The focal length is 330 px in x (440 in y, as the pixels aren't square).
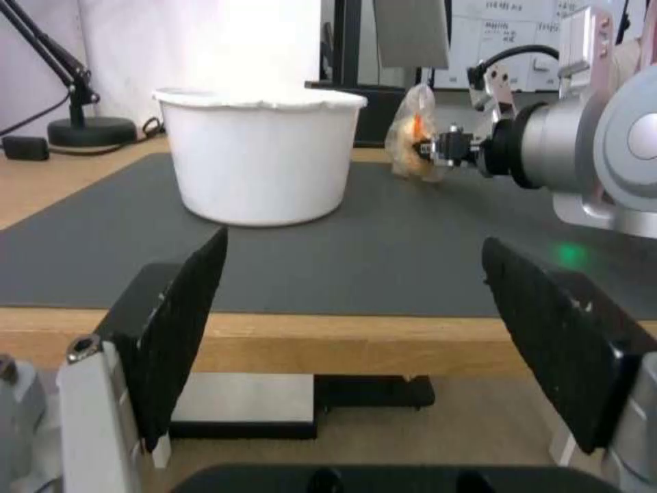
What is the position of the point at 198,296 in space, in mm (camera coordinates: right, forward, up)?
(-43, 109, -12)

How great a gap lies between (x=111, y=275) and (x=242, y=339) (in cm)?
11.7

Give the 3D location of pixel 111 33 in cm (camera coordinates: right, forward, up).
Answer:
(-50.0, 76.1, 36.6)

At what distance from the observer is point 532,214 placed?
1.342 ft

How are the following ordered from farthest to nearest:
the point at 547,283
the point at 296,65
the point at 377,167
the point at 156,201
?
the point at 296,65 > the point at 377,167 > the point at 156,201 > the point at 547,283

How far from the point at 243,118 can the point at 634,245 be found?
0.41 meters

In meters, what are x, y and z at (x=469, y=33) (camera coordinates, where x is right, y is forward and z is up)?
(1.131, 2.639, 1.271)

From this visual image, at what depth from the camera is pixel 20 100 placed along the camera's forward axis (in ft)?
2.48

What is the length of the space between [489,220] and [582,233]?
97 millimetres

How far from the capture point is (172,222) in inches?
13.24

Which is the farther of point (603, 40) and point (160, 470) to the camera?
point (160, 470)

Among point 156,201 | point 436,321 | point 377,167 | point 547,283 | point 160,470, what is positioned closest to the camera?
point 547,283

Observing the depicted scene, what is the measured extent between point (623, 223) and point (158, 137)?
2.499 feet

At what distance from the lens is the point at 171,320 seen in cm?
9.3

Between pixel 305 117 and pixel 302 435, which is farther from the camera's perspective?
pixel 302 435

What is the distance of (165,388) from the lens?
91 millimetres

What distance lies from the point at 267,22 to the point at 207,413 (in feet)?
3.11

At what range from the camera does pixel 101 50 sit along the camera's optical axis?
30.28 inches

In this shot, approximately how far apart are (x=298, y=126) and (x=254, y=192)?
0.06 meters

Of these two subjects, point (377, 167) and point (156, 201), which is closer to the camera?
point (156, 201)

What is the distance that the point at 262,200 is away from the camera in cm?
32.1

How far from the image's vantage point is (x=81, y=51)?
0.72 meters

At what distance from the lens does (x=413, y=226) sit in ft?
1.18
